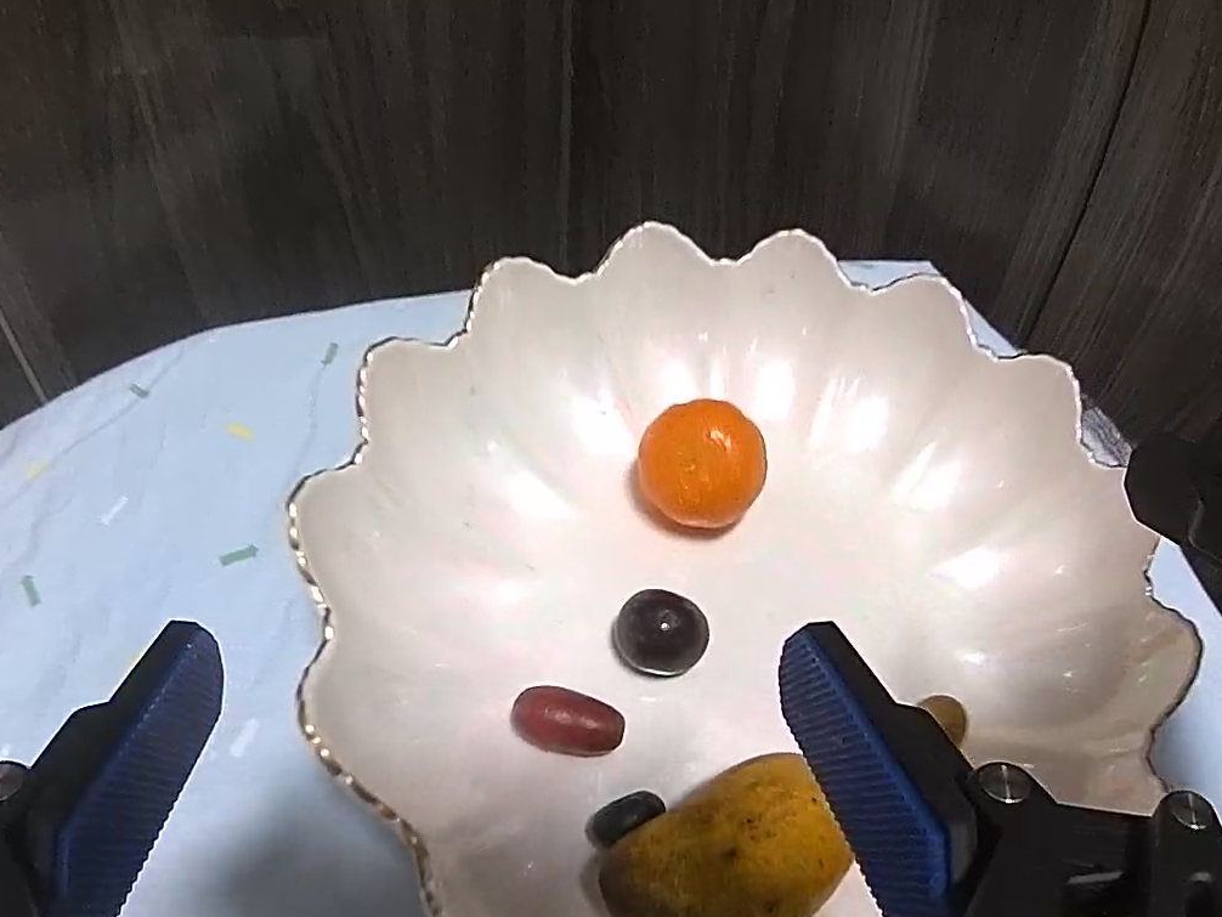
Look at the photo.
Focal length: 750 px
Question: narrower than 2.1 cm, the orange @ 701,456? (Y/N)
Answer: N

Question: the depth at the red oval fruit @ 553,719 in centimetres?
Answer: 20.0 cm

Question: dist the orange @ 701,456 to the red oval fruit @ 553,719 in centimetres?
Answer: 10.2 cm

